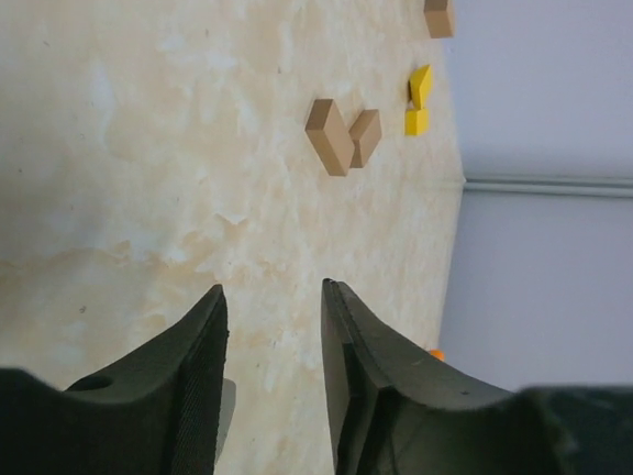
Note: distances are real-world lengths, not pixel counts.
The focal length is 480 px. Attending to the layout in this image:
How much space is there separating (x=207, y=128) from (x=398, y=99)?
0.303 metres

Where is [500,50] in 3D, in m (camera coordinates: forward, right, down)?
(0.639, 0.241, -0.247)

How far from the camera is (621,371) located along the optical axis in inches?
29.48

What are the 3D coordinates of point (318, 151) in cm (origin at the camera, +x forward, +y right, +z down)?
(30.7, 0.0, -5.6)

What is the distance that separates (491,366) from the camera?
0.812 m

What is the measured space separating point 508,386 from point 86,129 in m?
0.798

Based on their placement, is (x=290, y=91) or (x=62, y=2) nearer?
(x=62, y=2)

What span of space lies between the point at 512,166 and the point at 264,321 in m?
0.748

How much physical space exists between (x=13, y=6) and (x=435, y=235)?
636 mm

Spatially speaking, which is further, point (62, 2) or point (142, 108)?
point (142, 108)

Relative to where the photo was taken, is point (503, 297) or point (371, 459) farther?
point (503, 297)

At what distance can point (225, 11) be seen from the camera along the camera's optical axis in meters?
0.210

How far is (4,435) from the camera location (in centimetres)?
3.0

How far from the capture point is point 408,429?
0.204ft

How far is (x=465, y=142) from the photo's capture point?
844 mm

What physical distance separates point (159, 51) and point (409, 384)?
154 mm

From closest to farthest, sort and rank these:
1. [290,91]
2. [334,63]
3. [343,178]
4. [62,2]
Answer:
[62,2]
[290,91]
[334,63]
[343,178]

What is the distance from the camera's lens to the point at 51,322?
0.144m

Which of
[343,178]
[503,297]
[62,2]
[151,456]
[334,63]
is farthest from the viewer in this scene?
[503,297]

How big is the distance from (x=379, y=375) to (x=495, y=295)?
0.830m

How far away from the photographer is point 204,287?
215 millimetres

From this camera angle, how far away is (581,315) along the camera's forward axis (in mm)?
799

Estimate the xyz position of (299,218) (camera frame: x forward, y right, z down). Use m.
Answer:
(0.296, -0.011, -0.012)
